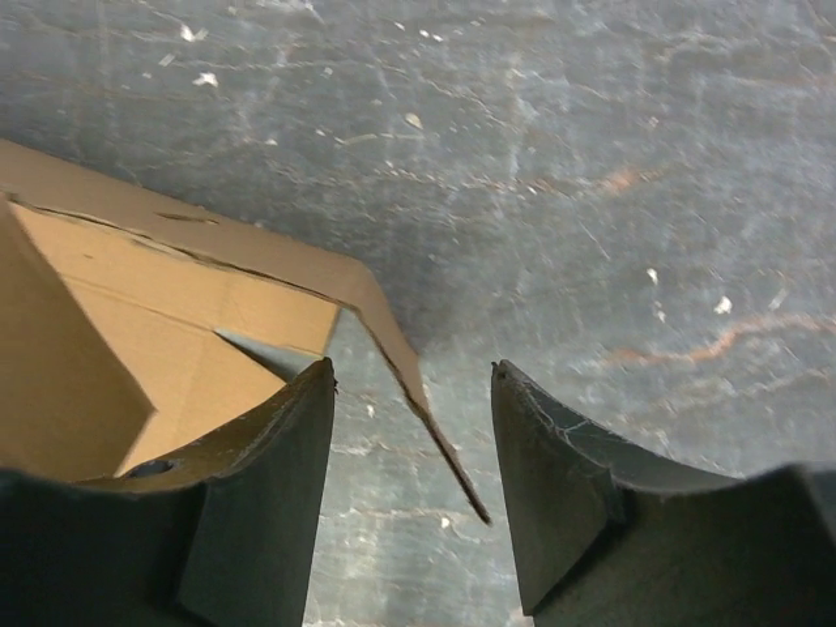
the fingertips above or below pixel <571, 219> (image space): Below
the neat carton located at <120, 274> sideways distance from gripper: Left by 0.156 m
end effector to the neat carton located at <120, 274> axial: 0.106 m
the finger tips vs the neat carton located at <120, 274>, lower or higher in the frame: Lower
